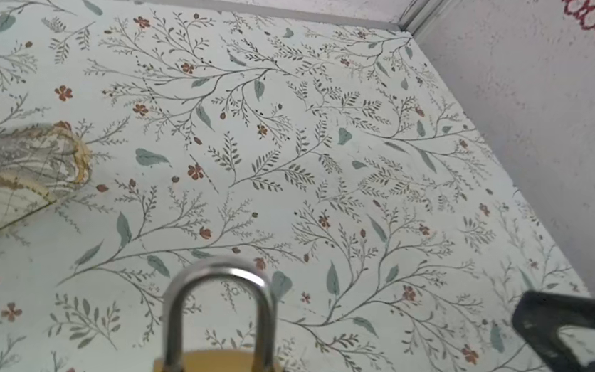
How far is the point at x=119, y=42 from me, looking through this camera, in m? 0.484
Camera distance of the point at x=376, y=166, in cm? 59.9
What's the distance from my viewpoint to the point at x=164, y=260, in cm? 38.8
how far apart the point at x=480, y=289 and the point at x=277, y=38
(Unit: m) 0.374
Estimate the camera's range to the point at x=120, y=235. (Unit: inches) 14.8
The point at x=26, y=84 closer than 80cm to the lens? yes
